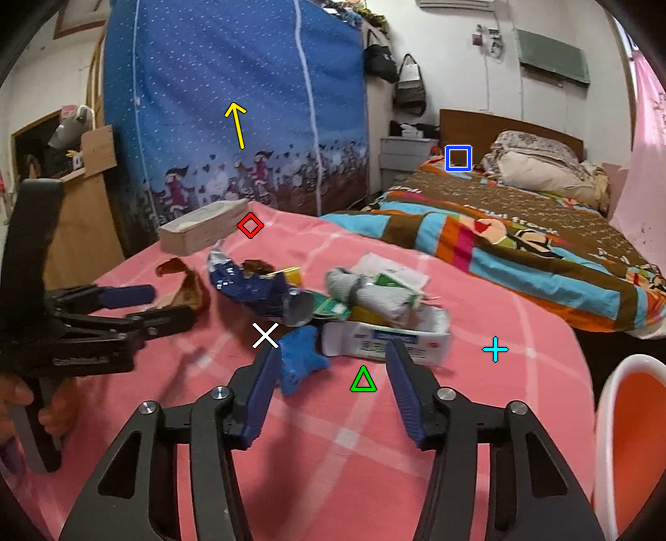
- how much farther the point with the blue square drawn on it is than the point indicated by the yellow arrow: 115.4 centimeters.
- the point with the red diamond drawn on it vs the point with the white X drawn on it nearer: The point with the white X drawn on it.
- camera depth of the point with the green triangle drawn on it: 13.4 centimeters.
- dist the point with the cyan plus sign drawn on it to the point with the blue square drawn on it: 223.9 centimeters.
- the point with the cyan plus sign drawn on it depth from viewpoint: 14.8 centimeters.
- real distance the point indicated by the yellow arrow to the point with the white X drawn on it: 86.6 centimeters.
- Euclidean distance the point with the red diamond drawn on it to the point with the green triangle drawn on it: 27.1 centimeters.
